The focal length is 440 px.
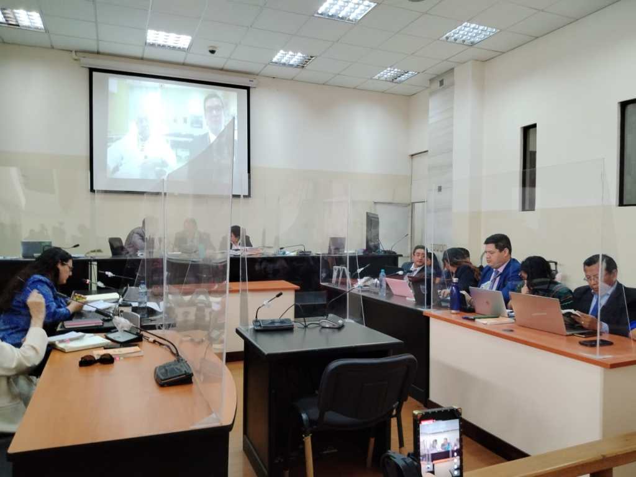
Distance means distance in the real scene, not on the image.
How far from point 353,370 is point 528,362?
3.76 ft

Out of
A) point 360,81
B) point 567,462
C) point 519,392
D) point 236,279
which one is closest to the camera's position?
point 567,462

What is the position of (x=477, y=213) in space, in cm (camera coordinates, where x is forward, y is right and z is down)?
(514, 188, -29)

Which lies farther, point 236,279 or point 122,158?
point 122,158

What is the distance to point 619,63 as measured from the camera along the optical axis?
4.64m

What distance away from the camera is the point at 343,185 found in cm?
552

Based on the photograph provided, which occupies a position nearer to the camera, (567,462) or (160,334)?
(567,462)

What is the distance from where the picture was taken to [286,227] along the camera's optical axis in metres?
6.36

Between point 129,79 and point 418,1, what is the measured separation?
428 centimetres

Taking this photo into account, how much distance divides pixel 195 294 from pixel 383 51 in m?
5.49

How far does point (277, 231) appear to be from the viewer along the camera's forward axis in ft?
21.1

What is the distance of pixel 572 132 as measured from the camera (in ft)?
16.9

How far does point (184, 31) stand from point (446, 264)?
4.41 m

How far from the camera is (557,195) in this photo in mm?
2967

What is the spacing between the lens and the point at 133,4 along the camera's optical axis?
4.86 metres

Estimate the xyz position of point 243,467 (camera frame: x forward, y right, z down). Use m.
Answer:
(2.46, -0.42, 1.29)

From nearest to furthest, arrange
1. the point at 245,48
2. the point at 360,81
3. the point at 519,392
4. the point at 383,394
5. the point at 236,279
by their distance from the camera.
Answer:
the point at 383,394 < the point at 519,392 < the point at 236,279 < the point at 245,48 < the point at 360,81

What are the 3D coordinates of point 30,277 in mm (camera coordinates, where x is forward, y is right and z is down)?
(2697, -1779, 244)

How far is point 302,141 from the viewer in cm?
757

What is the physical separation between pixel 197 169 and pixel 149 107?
5.44 m

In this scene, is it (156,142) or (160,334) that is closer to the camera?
(160,334)

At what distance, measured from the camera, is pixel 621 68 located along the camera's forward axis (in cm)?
463

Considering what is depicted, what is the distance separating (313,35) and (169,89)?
249cm
